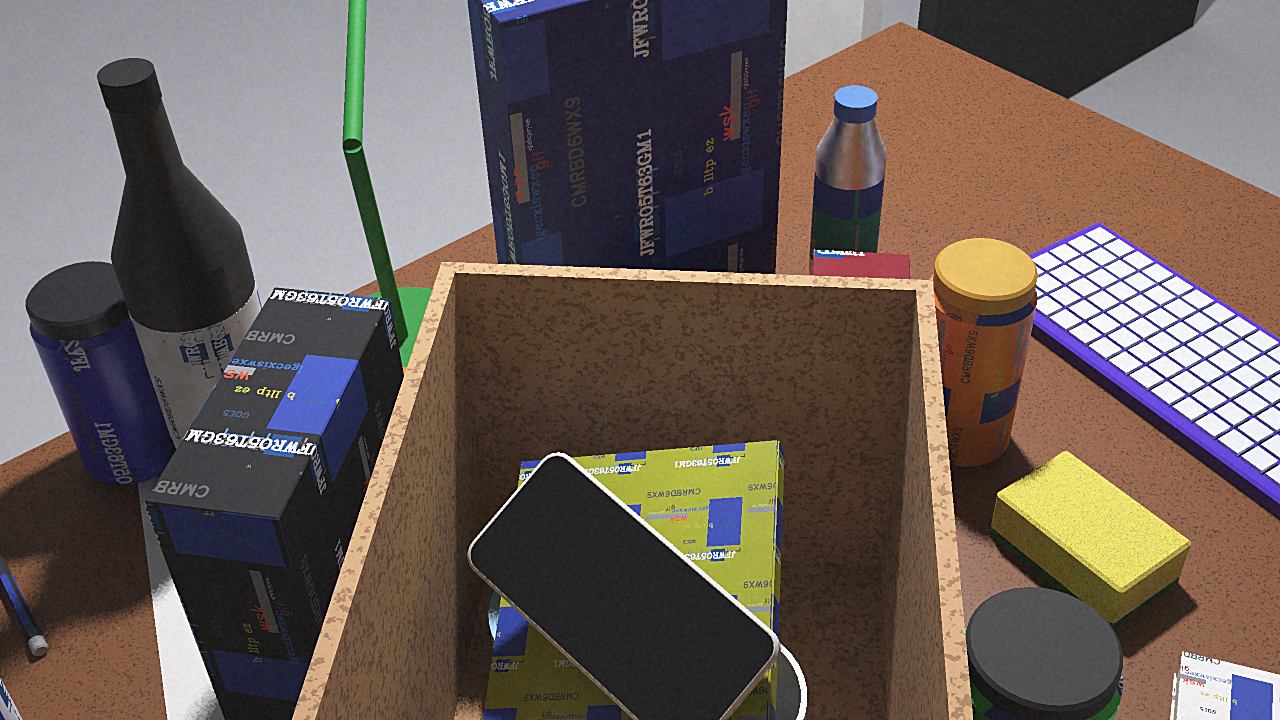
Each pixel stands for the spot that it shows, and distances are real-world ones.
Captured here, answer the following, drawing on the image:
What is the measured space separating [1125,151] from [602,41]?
1.804 feet

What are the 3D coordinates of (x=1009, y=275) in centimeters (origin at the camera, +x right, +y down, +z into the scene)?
(22.3, -5.1, 86.6)

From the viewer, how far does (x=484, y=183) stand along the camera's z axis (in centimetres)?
241.5

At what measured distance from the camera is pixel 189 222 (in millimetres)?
812

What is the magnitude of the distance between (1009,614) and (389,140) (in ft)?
6.538

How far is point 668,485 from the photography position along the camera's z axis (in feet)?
2.386

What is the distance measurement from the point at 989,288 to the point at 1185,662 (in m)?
0.239

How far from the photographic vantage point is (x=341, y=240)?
230.4 cm

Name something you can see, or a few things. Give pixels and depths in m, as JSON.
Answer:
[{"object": "bottle", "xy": [849, 177], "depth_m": 1.025}, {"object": "box", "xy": [276, 490], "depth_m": 0.656}]

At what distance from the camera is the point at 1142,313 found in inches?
40.77

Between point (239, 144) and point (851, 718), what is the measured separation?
6.564ft

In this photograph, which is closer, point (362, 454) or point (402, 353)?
point (362, 454)

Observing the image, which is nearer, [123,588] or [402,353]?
[123,588]

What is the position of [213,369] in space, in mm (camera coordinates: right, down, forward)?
(-257, 6, 863)

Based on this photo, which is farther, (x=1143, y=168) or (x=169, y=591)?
(x=1143, y=168)

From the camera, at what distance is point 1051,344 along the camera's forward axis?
1030 mm

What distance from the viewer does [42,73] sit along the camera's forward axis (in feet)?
8.975

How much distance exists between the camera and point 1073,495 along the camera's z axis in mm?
875
